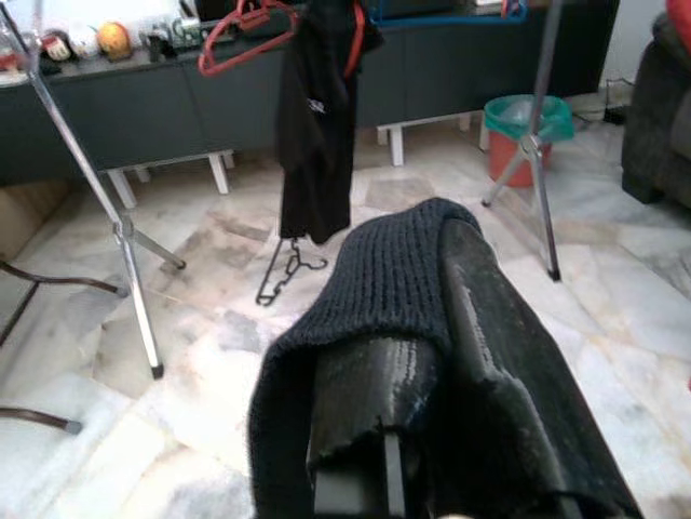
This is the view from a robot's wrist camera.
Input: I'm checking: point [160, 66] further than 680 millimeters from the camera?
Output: Yes.
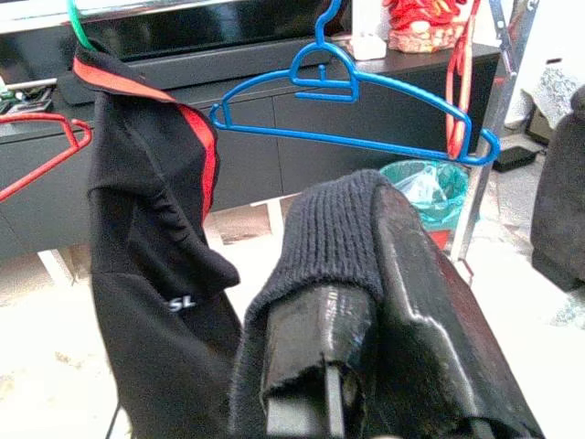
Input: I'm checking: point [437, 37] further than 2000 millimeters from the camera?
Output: No.
